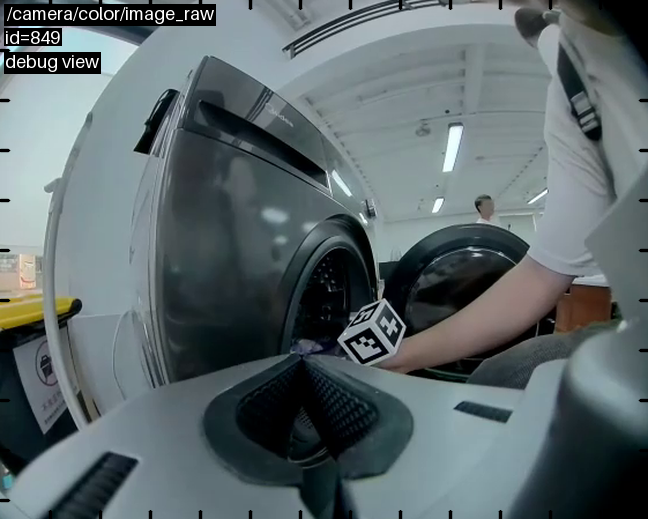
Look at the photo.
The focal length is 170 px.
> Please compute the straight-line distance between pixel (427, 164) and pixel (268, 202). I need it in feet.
12.3 feet
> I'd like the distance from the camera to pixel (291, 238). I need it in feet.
0.6 feet
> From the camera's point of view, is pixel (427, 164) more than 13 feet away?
no
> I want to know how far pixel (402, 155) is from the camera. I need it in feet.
8.8 feet
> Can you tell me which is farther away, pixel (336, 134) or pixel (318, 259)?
pixel (336, 134)
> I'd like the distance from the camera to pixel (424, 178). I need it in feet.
10.9 feet
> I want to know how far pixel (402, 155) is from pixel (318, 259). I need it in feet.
10.9 feet
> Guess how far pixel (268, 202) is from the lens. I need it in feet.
0.5 feet
